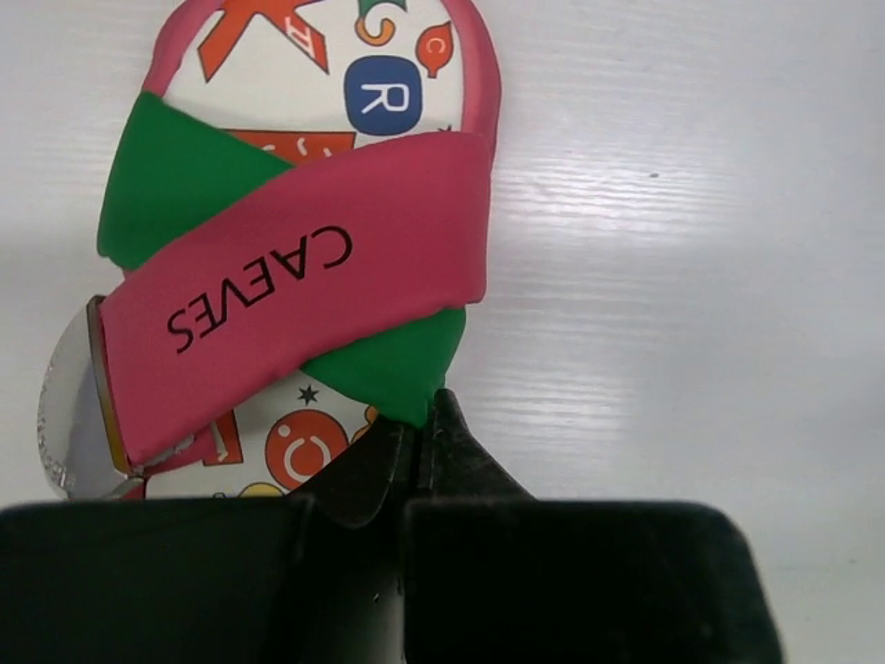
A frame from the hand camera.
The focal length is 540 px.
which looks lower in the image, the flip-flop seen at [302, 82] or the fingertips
The fingertips
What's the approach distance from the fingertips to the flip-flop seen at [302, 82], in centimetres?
6.3 cm
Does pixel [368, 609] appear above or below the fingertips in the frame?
Below
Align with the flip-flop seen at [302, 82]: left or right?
Left
